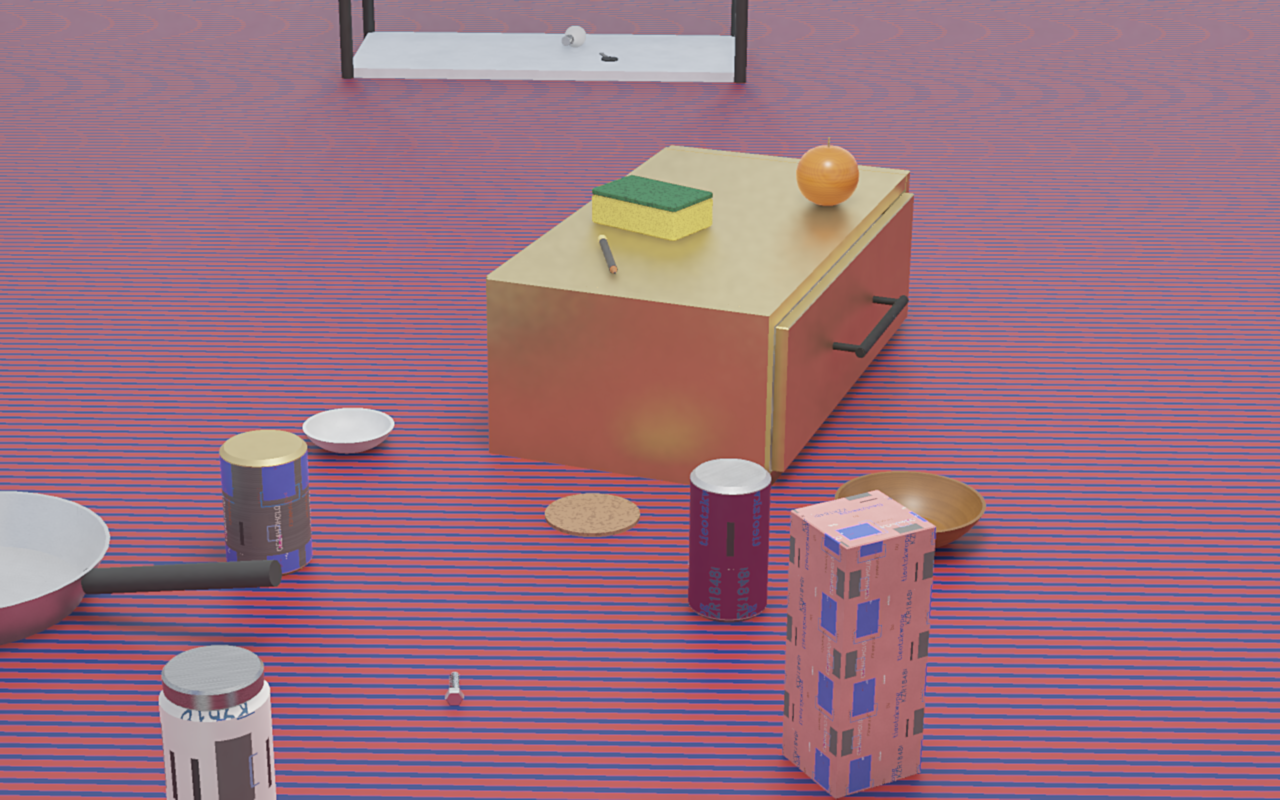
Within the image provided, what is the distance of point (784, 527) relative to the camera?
6.621ft

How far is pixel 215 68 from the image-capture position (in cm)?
364.1

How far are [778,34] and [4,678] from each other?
243.9cm

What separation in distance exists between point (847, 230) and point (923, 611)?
0.75 metres

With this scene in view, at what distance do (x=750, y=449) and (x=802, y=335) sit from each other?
0.388 ft

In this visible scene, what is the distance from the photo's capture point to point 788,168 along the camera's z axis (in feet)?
8.09

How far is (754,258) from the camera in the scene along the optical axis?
217.0cm

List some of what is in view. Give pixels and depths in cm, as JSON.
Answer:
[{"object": "can", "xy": [266, 499], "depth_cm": 188.4}]

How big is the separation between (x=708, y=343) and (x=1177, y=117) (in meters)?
1.59

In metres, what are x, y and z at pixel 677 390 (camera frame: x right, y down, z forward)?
(0.035, -0.009, 2.074)

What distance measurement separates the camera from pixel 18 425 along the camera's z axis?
87.68 inches

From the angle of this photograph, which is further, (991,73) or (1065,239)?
(991,73)

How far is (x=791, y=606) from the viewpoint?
5.247ft

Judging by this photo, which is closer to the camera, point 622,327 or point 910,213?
point 622,327

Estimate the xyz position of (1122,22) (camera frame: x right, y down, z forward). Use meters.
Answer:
(0.868, -0.679, 4.022)

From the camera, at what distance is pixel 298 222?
286.4 cm

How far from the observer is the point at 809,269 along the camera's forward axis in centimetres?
214.0

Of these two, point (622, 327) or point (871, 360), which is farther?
point (871, 360)
